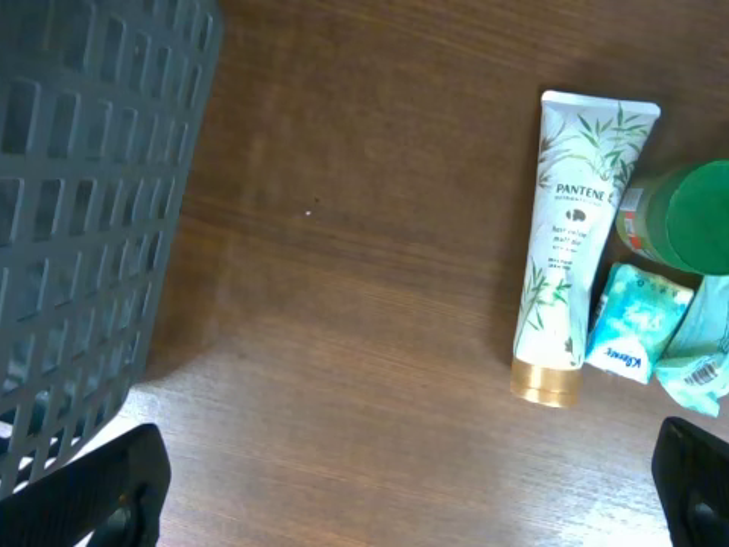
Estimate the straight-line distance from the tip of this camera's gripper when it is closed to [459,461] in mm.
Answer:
321

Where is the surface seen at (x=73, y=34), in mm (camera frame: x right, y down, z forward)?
(-112, -93, 202)

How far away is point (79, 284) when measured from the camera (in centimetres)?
27.0

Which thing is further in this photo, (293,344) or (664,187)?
(293,344)

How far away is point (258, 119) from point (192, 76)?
5.7 centimetres

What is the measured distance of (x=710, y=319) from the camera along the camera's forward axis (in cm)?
31.4

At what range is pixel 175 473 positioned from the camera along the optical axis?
1.386ft

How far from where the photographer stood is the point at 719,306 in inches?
12.21

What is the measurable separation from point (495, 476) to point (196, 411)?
0.807ft

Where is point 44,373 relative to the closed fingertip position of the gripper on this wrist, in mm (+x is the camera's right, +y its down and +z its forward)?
(-171, 17, 172)

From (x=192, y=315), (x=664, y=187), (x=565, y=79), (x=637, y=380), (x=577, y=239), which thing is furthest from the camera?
(x=192, y=315)

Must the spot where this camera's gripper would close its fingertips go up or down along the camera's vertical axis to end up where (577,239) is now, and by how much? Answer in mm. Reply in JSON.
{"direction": "up", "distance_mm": 56}

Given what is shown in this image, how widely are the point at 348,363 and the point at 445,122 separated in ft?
0.642

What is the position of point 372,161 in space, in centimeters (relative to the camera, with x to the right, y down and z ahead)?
(0.7, -8.2, 36.2)

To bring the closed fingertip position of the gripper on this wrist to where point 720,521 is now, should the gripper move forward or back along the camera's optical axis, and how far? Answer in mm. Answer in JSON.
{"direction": "back", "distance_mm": 23}

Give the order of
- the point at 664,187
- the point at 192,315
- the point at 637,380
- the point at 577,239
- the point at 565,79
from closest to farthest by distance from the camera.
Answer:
the point at 664,187
the point at 577,239
the point at 565,79
the point at 637,380
the point at 192,315

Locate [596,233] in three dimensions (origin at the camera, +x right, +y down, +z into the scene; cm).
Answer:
(15.2, -2.6, 30.9)

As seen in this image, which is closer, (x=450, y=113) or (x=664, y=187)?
(x=664, y=187)

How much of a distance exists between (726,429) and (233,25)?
47.8 cm

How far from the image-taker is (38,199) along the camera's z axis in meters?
0.215

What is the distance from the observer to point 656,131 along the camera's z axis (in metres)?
0.328

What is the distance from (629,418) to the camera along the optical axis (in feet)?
1.188

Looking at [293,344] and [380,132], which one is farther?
[293,344]

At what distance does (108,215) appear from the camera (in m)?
0.277

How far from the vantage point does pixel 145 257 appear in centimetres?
34.5

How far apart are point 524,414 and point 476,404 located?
39 millimetres

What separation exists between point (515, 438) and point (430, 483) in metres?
0.078
